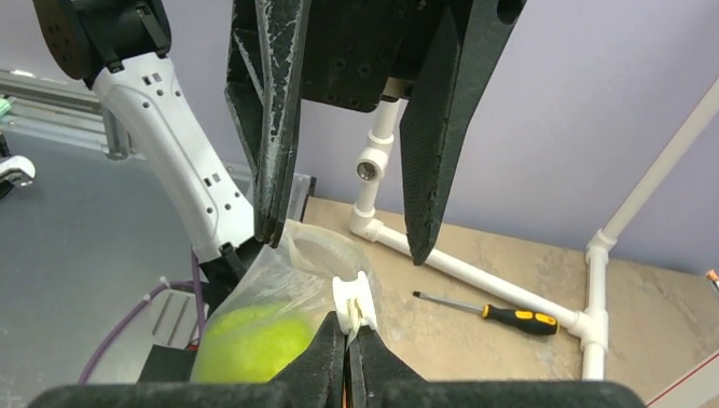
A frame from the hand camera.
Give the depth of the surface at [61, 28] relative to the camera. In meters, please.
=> 0.395 meters.
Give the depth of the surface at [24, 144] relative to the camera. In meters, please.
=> 0.704 meters.
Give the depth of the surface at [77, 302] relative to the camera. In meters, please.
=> 0.529 meters.
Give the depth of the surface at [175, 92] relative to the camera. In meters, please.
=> 0.442 meters.
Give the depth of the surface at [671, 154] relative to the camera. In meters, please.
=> 0.647 meters.
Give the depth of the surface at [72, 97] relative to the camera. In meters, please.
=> 0.802 meters.
